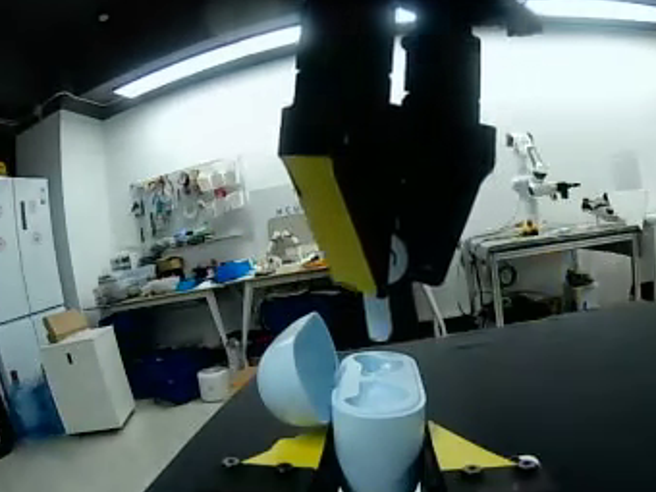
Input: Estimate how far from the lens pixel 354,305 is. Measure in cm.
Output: 216.5 cm
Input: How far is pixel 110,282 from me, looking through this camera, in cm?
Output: 291.4 cm
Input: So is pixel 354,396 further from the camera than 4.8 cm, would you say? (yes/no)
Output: yes
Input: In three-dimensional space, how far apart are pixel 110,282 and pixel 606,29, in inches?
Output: 183.2 in
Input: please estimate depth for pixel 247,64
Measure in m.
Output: 3.257 m
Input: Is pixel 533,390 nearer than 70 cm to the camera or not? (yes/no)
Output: yes
